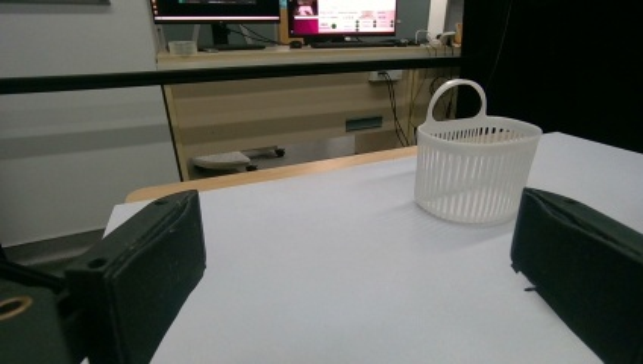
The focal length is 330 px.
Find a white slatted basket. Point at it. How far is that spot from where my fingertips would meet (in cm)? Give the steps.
Where the fingertips would meet: pixel (349, 204), depth ≈ 11.4 cm
White slatted basket: pixel (473, 170), depth ≈ 32.5 cm
Forward = object depth - fingertip depth = 32.5 - 11.4 = 21.1 cm
Right of the fingertips ≈ 14.1 cm
Down from the fingertips ≈ -1.9 cm
Total distance = √(forward² + right² + down²) = √(21.1² + 14.1² + (-1.9)²) = 25.4 cm
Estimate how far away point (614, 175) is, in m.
0.474
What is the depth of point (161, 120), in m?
1.300
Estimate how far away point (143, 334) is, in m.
0.064
